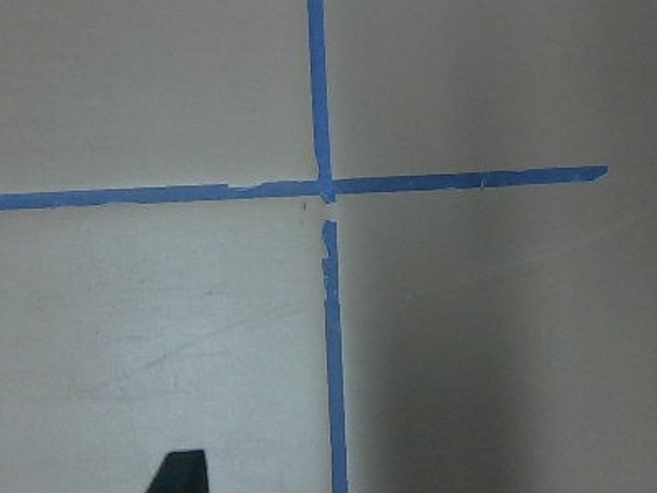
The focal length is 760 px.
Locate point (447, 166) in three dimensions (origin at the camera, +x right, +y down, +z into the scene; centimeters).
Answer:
(7.7, -5.2, 48.9)

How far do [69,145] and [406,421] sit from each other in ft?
0.921

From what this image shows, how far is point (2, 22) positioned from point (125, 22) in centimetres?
7.8

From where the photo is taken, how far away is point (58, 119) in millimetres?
495

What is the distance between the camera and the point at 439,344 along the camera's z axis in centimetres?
49.9

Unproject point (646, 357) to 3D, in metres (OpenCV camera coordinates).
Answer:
(0.209, 0.073, 0.495)

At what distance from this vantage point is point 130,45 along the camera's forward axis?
489mm

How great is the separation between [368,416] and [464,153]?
0.182m

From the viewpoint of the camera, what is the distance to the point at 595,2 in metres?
0.477

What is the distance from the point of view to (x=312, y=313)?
1.641 ft

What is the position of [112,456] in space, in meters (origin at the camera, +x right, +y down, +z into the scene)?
(-0.138, 0.134, 0.512)

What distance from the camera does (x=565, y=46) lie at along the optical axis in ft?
1.576

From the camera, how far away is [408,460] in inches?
19.93

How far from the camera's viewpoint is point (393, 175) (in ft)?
1.611

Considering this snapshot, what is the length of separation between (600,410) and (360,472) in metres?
0.162

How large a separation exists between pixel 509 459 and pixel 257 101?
0.938 ft

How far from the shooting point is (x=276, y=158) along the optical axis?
1.616 feet

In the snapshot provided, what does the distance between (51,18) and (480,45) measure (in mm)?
276
